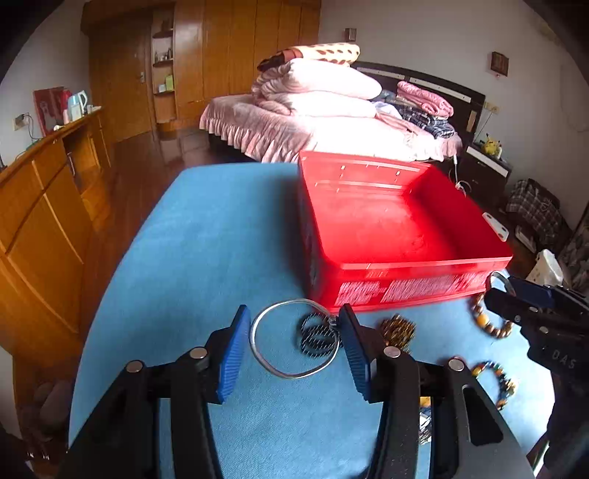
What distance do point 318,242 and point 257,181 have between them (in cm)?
24.1

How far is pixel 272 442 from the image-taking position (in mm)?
118

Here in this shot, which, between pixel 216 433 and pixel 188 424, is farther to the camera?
pixel 216 433

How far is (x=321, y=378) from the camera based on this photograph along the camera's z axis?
0.158 m

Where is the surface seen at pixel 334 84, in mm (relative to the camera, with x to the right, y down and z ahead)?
(202, -845, 915)

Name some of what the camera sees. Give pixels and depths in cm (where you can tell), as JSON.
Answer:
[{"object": "thin silver wire bangle", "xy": [272, 363]}, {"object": "open red tin", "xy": [390, 221], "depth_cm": 31.1}, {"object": "wooden cabinet", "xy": [41, 206]}]

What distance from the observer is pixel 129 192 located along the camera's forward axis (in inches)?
53.81

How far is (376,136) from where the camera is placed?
1008 millimetres

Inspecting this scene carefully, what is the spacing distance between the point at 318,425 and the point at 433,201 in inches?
14.87

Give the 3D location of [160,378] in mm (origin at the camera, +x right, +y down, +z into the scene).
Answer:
(-48, 46, 61)

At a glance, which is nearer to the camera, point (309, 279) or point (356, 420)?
point (356, 420)

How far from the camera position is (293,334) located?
18.6 centimetres

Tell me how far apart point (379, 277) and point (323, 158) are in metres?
0.224

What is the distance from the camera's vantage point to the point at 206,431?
0.041 meters

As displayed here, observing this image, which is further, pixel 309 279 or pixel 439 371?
pixel 309 279

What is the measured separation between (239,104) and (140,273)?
5.016 ft

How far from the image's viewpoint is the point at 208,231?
0.893 feet

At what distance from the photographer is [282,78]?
0.884 m
